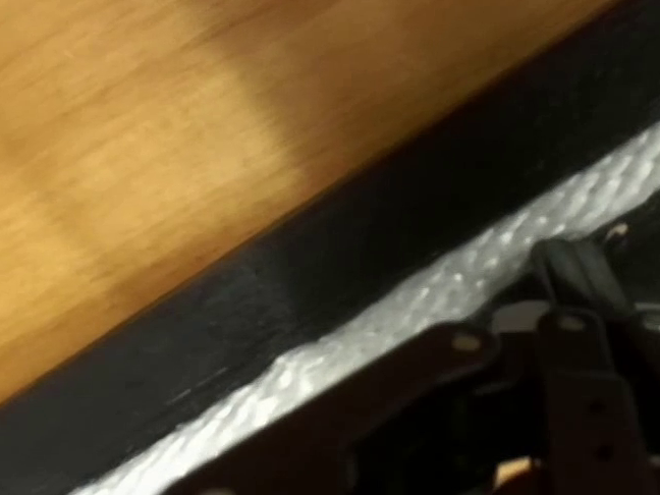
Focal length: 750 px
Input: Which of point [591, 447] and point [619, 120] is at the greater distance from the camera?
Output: Point [619, 120].
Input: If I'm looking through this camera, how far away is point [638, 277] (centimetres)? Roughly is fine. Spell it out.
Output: Seventeen centimetres.
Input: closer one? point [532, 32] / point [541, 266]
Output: Point [541, 266].
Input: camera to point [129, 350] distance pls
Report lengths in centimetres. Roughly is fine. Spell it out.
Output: Eighteen centimetres.
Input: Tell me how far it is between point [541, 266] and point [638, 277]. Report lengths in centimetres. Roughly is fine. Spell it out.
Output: Three centimetres.
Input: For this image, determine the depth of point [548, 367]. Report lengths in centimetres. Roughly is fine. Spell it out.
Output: Eleven centimetres.
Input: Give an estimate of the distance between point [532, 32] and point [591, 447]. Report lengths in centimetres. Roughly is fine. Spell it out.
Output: Fifteen centimetres.
